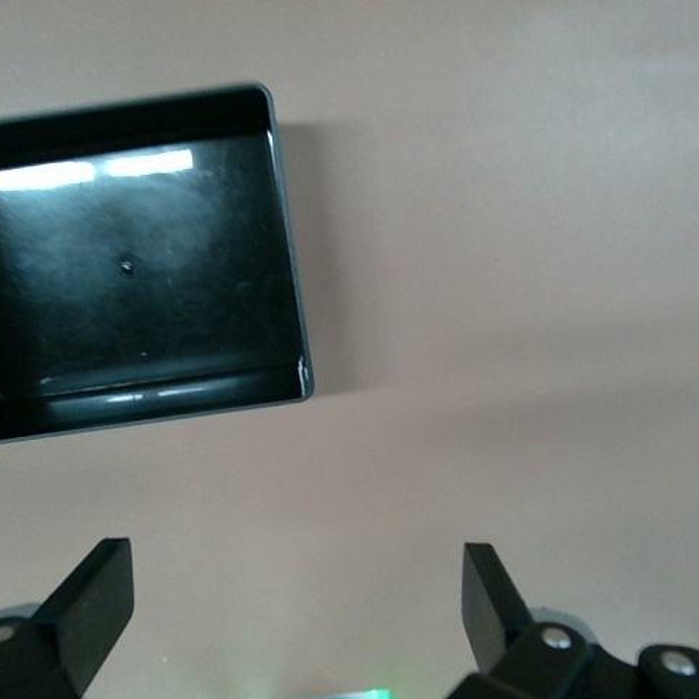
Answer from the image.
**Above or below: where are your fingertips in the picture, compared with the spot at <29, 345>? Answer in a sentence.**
In the picture, the fingertips are below the spot at <29, 345>.

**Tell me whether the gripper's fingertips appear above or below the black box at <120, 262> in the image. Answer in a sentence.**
In the image, the gripper's fingertips are below the black box at <120, 262>.

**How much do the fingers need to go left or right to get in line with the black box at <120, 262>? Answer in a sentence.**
The lateral move that lines the hand up with the black box at <120, 262> is 0.190m left.

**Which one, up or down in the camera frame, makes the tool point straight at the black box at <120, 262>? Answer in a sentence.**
In the wrist camera image, pointing straight at the black box at <120, 262> requires the gripper to move up.

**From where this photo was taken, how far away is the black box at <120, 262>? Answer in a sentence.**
Looking through the camera, the black box at <120, 262> is about 0.521m away.

